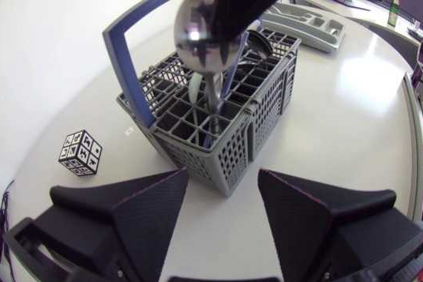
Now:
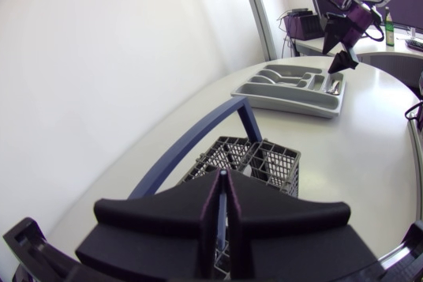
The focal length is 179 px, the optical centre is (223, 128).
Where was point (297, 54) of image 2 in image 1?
[296, 3]
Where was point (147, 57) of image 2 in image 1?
out of view
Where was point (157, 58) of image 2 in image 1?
out of view
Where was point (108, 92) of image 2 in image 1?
[100, 5]
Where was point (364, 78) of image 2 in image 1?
[363, 36]
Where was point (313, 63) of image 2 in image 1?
[313, 10]
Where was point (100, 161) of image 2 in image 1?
[80, 76]
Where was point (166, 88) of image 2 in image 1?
[159, 7]
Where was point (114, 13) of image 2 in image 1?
out of view
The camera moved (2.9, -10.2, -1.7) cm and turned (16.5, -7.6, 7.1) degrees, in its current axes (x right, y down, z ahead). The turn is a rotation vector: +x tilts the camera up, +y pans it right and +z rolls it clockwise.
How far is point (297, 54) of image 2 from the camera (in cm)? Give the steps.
Same point in image 1: (296, 3)
Lens distortion: too large to triangulate
Estimated depth ≈ 133.7 cm
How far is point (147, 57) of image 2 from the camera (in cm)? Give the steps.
Same point in image 1: out of view, so can't triangulate
Estimated depth ≈ 65.6 cm
